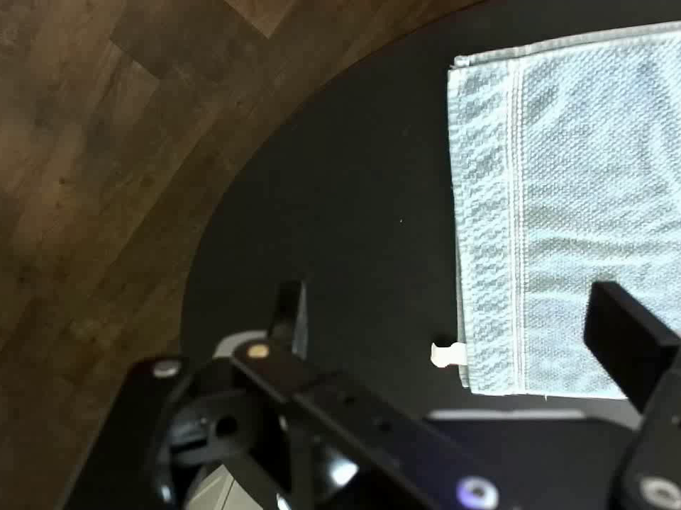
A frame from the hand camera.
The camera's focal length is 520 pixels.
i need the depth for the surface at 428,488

Maybe 70 millimetres.

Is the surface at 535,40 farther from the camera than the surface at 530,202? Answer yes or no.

no

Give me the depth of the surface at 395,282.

The camera is 605 millimetres from the surface at 395,282.

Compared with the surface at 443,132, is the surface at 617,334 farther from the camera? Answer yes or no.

no

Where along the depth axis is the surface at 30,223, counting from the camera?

Around 1745 millimetres.

